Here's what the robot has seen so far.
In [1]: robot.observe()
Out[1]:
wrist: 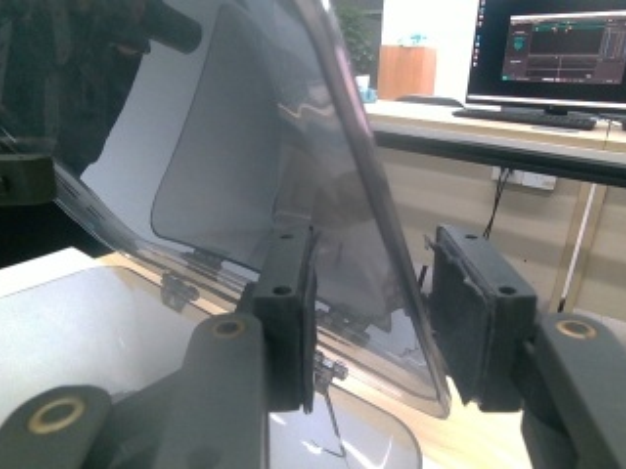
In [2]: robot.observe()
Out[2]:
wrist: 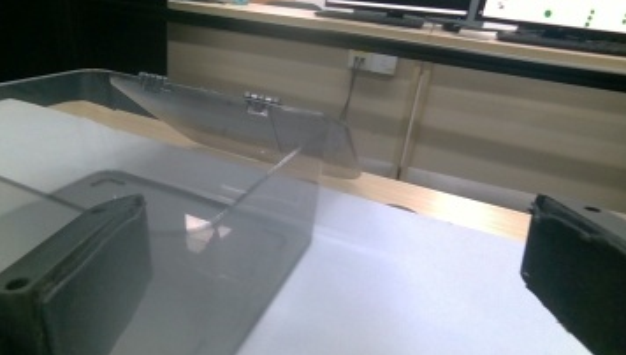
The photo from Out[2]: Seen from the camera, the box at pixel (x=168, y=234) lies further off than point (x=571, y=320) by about 0.059 meters.
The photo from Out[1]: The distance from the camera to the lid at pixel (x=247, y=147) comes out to 0.145 meters.
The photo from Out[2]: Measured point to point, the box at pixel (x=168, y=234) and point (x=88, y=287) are 0.074 meters apart.
